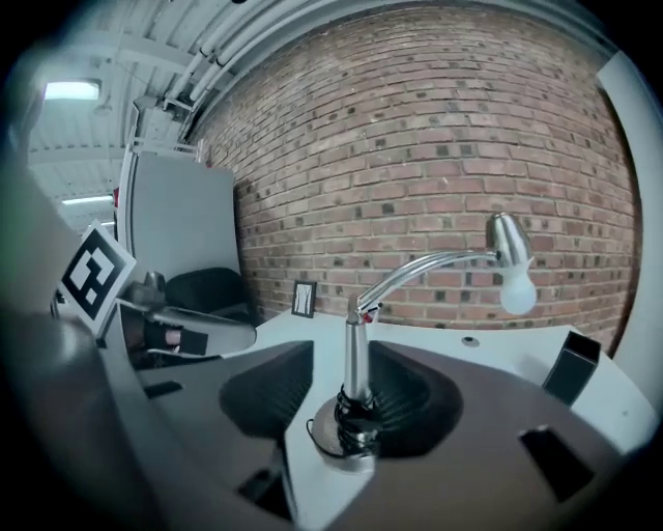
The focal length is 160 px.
Taking depth into account, the spot at pixel 261,196 and the spot at pixel 272,188 are 0.09 m apart.
The 3D distance between the spot at pixel 314,328 and the spot at pixel 297,307 comes to 0.14 m.
The spot at pixel 203,208 is at a depth of 0.58 m.
In this image, the depth of the spot at pixel 272,188 is roughly 0.67 m.
